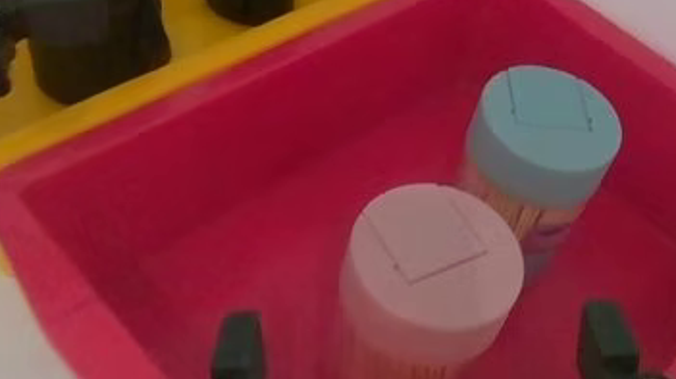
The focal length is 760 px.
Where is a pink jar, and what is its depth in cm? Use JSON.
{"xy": [424, 281], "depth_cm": 19.9}
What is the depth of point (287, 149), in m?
0.296
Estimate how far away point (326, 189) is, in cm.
31.0
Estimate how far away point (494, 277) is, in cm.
20.3
